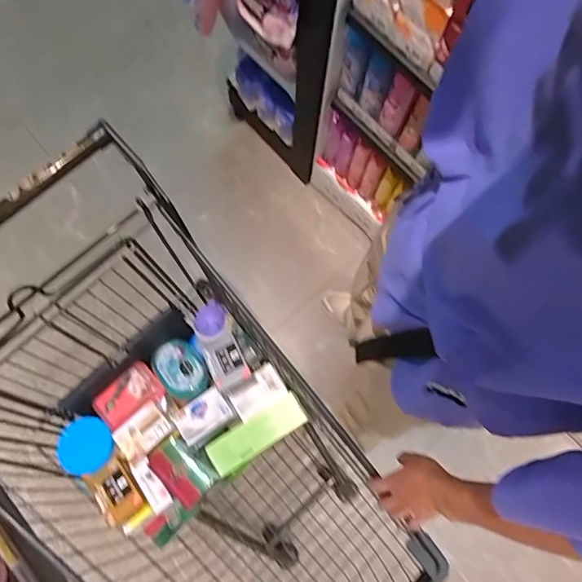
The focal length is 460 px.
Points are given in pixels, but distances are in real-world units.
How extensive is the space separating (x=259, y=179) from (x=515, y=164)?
133.3 cm

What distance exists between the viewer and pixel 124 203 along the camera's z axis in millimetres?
1690

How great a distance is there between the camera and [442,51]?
0.79 metres

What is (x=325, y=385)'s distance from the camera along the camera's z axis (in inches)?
55.96

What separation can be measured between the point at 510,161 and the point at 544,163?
0.09 meters

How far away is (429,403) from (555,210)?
30.4 cm

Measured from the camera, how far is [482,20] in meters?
0.38

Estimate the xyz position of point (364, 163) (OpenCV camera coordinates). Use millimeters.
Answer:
(210, -364, 1313)

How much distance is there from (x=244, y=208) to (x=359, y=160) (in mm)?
504

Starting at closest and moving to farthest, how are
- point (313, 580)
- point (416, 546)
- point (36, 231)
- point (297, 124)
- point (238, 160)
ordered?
point (416, 546), point (313, 580), point (297, 124), point (36, 231), point (238, 160)

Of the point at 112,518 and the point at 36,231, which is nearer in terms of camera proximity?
the point at 112,518

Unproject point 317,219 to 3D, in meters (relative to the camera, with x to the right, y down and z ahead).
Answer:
(0.094, -0.254, 1.637)

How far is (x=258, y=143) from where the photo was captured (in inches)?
65.25

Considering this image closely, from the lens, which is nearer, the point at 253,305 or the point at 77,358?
the point at 77,358

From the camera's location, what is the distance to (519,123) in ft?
1.27

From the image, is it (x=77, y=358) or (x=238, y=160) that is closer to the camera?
(x=77, y=358)

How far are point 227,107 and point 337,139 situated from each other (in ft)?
1.74

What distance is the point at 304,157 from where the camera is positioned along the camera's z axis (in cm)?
151.0

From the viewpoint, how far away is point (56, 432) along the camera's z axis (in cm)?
84.2

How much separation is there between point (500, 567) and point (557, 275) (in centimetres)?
142.6

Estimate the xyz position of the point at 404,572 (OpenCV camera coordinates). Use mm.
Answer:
(184, 455, 743)

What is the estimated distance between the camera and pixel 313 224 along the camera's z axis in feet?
5.38

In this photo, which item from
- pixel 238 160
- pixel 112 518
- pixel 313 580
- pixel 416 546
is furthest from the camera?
pixel 238 160
